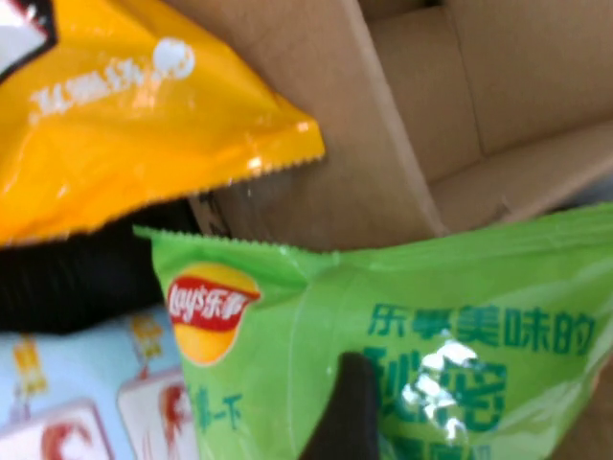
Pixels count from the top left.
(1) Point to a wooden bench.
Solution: Not in view.
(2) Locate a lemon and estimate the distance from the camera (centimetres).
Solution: Not in the image.
